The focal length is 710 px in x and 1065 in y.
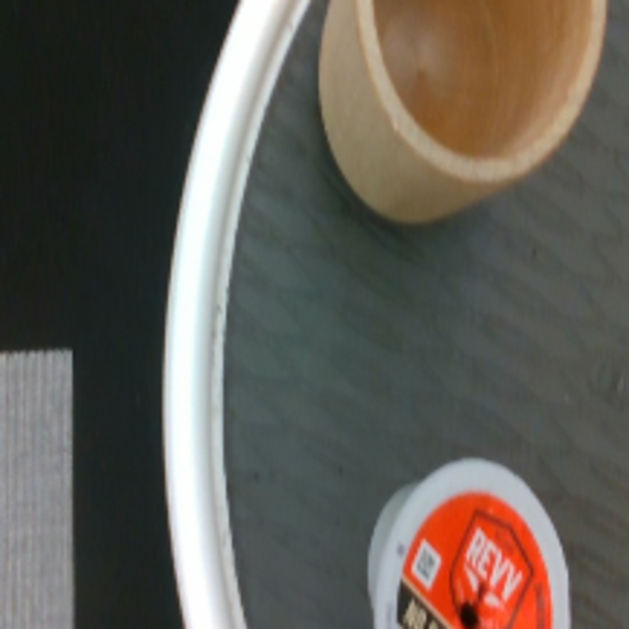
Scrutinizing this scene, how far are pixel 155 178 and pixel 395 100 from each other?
26.0cm

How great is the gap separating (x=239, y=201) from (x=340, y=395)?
0.052 meters

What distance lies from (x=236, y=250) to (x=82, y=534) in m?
0.210

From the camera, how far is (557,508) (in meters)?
0.234

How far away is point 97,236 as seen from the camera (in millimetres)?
391

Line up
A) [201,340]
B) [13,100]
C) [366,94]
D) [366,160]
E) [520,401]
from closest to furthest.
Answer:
[366,94] < [366,160] < [201,340] < [520,401] < [13,100]

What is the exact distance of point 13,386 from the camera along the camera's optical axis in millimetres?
384

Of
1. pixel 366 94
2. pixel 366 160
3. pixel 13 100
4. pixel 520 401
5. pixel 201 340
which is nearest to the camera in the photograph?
pixel 366 94

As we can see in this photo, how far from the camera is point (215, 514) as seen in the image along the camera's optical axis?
21.5cm

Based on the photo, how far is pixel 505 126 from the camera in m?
0.201

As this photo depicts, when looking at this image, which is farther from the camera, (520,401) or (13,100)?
(13,100)

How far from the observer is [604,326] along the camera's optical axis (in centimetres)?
23.9

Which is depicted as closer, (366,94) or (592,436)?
(366,94)

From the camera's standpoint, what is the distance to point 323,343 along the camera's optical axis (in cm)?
22.6

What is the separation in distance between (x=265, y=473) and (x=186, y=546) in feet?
0.093

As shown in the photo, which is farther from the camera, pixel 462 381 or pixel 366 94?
pixel 462 381

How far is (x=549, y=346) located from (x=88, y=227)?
0.256 metres

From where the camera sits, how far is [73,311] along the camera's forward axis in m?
0.388

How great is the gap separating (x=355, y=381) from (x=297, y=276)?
1.14 inches

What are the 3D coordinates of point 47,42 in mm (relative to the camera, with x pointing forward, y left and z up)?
(395, 145, 99)

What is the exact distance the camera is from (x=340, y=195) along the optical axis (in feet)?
0.747

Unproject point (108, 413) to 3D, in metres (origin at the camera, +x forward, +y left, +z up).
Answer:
(0.387, 0.111, -0.035)

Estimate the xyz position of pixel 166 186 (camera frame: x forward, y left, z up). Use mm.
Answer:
(395, 82, 47)
